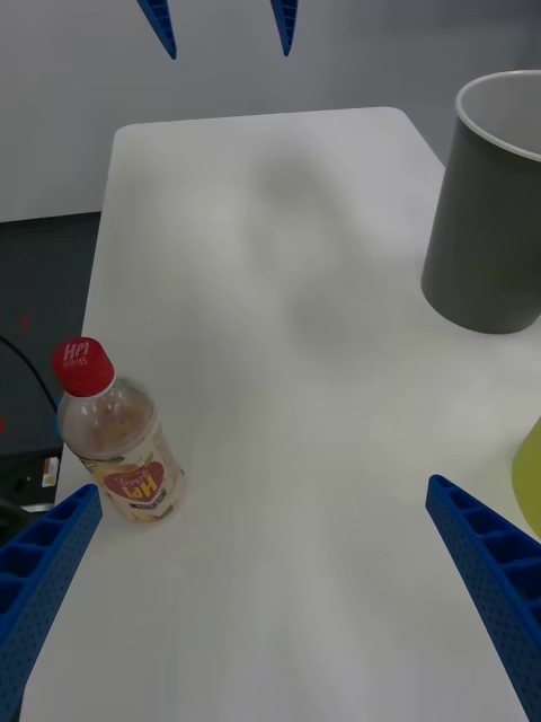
<question>Tell me by how much pixel 393,302 is farther from the camera than pixel 422,485. [centimeters] A rough figure will do.</question>
<answer>15 cm</answer>
<question>Can you tell me which is farther away, the bottle at pixel 117,439 or pixel 124,355?</question>
<answer>pixel 124,355</answer>
<question>What's the distance from my viewpoint to pixel 427,701 (centimeters)? A rough figure will do.</question>
<answer>33 cm</answer>
<question>Between pixel 79,220 and pixel 233,269, which is further from where the shot was taken?</question>
<answer>pixel 79,220</answer>
